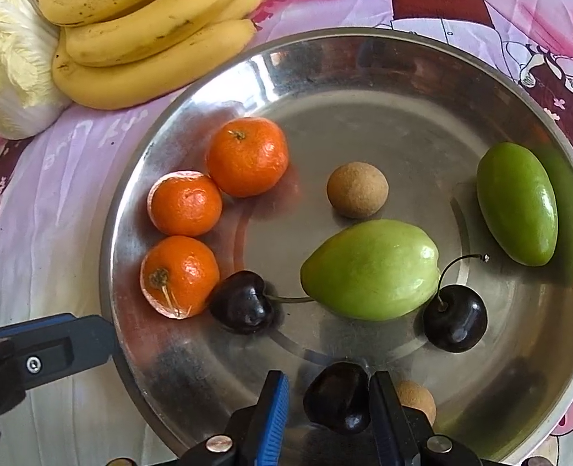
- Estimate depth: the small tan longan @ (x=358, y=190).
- 5.8 inches
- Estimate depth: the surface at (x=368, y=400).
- 4.3 inches
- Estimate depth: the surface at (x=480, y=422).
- 4.3 inches
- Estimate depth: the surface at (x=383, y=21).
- 8.5 inches
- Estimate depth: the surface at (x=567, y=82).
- 6.5 inches
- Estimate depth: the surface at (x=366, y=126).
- 7.2 inches
